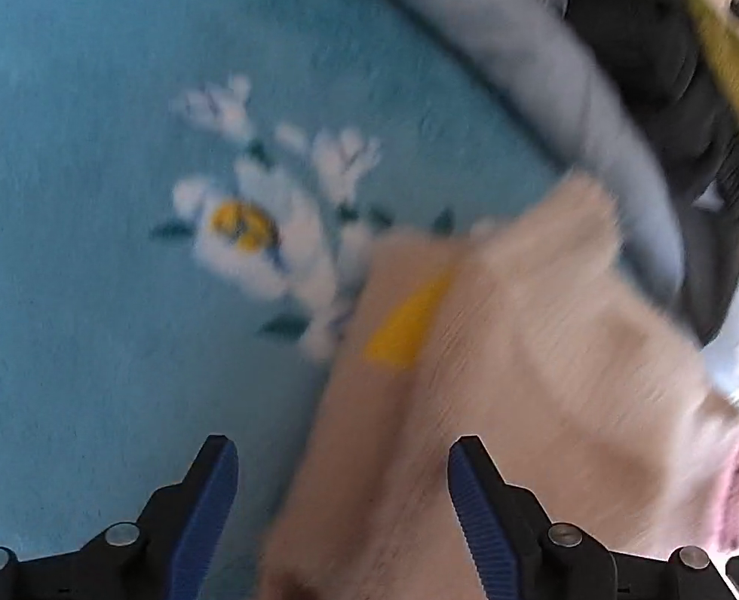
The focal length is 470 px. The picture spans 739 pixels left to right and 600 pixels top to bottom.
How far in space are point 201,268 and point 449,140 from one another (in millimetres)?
136

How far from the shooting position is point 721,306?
32.6 cm

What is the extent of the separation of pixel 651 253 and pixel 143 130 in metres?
0.330

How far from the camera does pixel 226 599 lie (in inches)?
5.50

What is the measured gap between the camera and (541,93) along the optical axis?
23.7 cm

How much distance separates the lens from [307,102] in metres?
0.174

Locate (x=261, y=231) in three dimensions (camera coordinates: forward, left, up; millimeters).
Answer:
(160, 38, 24)

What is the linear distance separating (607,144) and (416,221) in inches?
5.99

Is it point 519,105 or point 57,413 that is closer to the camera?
point 57,413

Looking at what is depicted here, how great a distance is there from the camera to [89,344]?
123 millimetres

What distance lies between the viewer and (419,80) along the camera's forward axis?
0.690 feet

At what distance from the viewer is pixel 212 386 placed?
0.146 m

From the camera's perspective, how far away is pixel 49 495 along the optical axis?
11.0cm

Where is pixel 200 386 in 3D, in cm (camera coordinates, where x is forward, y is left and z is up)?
(14.3, 5.5, -2.8)

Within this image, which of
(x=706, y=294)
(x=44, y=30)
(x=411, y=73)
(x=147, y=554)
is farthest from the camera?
(x=706, y=294)

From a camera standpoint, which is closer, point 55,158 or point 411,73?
point 55,158

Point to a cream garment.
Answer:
[482,396]

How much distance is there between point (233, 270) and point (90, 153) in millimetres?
64
